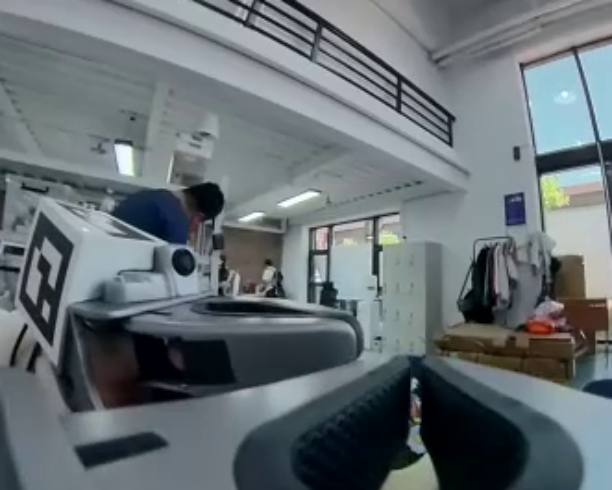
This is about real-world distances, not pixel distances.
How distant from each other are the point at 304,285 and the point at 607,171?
624.7 centimetres

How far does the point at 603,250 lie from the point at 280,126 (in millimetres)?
4086

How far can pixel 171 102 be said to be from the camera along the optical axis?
101.78 inches

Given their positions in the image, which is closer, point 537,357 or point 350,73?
point 537,357

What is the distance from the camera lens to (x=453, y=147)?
3740 mm

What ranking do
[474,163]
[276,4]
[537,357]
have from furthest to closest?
[474,163] → [276,4] → [537,357]

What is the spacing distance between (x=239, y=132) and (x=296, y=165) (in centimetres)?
103.2

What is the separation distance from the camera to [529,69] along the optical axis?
2840 mm

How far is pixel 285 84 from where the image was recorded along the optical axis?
84.68 inches

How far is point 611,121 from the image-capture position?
1886 millimetres

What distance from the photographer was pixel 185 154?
1.902 m

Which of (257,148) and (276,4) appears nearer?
(276,4)

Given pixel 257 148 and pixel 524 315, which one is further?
pixel 257 148

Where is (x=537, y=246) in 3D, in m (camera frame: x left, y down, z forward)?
(-2.507, 0.071, 2.371)

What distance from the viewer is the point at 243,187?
5.152 metres

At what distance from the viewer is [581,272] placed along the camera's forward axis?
216.3cm

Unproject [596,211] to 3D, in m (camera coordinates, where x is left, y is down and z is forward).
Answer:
(-3.439, -0.353, 2.137)

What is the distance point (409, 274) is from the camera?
12.634 feet

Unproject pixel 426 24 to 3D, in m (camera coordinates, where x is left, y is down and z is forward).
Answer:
(-1.654, -3.611, 3.452)

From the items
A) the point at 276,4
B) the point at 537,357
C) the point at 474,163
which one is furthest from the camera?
the point at 474,163

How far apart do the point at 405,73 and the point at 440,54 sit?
95.9 cm

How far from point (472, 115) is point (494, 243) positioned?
82.73 inches

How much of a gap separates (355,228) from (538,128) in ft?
13.029
